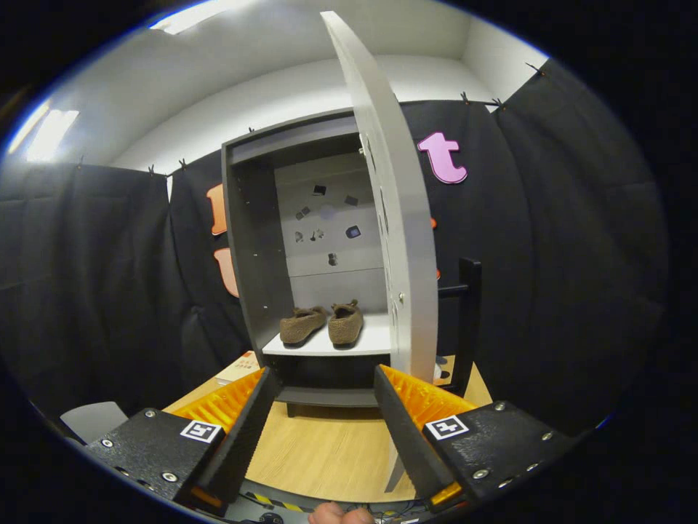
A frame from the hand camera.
What is the true 3D distance from the white shelf at pixel 363,343 to the dark grey shoe cabinet at pixel 250,240? No need to be exact. Write numbers in words. Forty-one centimetres.
Need depth of the point at 464,148 from the camera. No need to be exact. Write numbers in words. Eighty centimetres.
What's the depth to the point at 336,385? No need to be exact. Write numbers in words. Fifty-eight centimetres.
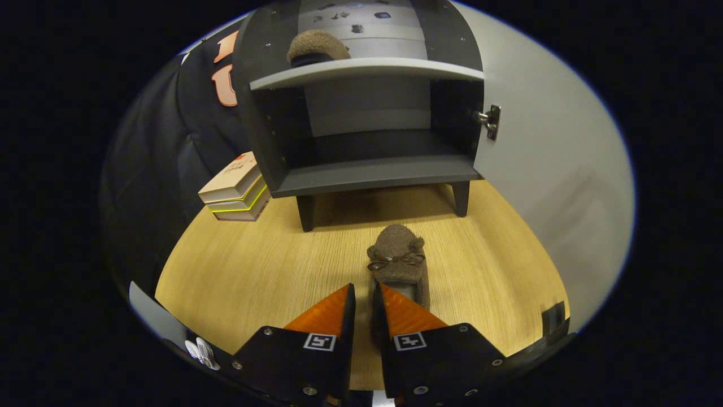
What is the true 3D distance from the shoe cabinet at pixel 373,169 to the point at 415,340? No need to be exact. Write numbers in words. Twenty-four centimetres.
Need depth of the shoe cabinet at pixel 373,169 from the camera. No need to be exact. Write numbers in words. Twenty-six centimetres.
What's the depth to the point at 241,103? No need to be exact. Write numbers in words. Sixteen centimetres.
